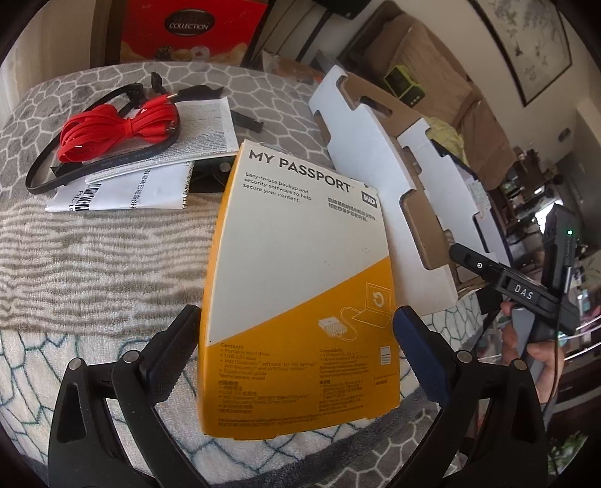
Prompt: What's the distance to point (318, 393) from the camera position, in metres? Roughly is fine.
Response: ~0.08 m.

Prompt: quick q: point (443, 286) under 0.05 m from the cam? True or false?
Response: False.

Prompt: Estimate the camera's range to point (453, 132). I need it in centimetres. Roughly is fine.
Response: ~77 cm.

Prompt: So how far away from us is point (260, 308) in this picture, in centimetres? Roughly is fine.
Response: ~9 cm.

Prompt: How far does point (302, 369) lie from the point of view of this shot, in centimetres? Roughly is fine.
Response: ~8 cm.

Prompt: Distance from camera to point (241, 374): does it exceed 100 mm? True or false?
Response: False.

